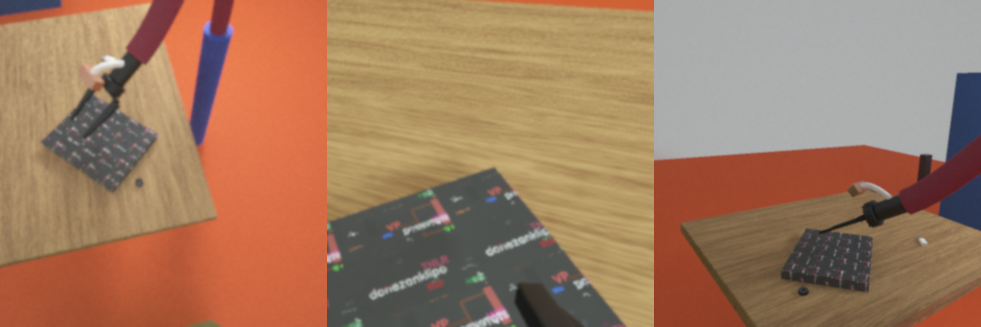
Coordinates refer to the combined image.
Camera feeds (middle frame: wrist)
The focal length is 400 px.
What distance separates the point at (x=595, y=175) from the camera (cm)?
Approximately 24 cm.
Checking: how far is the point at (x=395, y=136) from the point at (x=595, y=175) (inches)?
Approximately 5 in.
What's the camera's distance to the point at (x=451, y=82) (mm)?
Approximately 309 mm.
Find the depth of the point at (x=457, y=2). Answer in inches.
Approximately 17 in.
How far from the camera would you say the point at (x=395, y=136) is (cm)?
Approximately 26 cm.
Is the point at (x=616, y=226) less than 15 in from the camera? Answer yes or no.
Yes.
